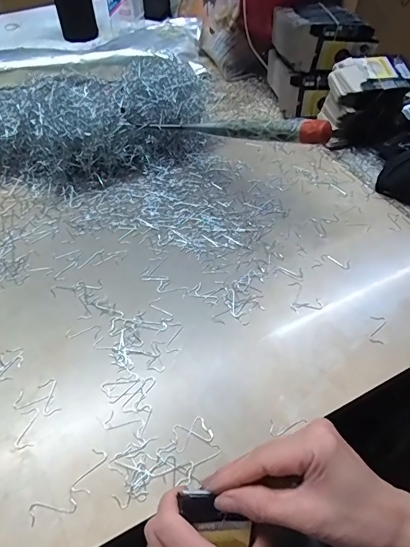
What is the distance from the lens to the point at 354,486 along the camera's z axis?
0.790 ft

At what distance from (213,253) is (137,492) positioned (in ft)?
0.90

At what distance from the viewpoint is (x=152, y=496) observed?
31.9 cm

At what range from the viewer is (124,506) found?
0.32 metres

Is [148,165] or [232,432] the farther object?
[148,165]

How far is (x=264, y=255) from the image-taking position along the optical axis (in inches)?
19.18

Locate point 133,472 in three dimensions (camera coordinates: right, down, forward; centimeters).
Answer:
(-6.0, 16.7, 32.9)

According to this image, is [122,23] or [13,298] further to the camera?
[122,23]

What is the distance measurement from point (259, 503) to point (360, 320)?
24.1cm

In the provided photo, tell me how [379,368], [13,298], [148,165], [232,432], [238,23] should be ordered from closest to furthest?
1. [232,432]
2. [379,368]
3. [13,298]
4. [148,165]
5. [238,23]

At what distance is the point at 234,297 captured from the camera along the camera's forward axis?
0.45 metres

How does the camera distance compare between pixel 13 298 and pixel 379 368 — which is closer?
pixel 379 368

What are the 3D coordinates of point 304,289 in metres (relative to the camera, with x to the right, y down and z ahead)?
(0.115, 0.018, 0.453)

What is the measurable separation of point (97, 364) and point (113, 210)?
233 millimetres

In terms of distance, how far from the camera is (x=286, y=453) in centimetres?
25.4

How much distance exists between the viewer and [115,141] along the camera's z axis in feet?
1.82

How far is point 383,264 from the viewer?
47.6 centimetres

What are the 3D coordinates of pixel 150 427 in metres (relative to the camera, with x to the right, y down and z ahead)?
(-0.049, 0.139, 0.355)

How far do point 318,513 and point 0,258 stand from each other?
43.4 cm

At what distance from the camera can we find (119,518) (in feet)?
1.02

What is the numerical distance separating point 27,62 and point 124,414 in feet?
2.18

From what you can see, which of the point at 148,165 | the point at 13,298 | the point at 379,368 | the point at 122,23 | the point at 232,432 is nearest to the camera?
the point at 232,432

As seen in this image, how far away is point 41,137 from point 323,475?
0.50 meters
